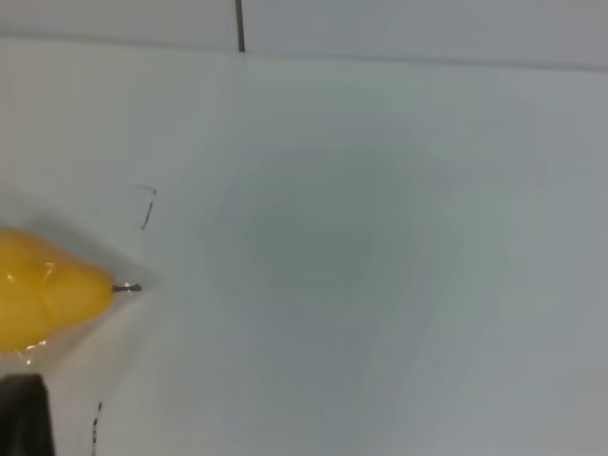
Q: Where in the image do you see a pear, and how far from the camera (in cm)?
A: [22, 287], 47.4 centimetres
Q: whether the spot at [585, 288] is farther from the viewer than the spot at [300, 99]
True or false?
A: False.
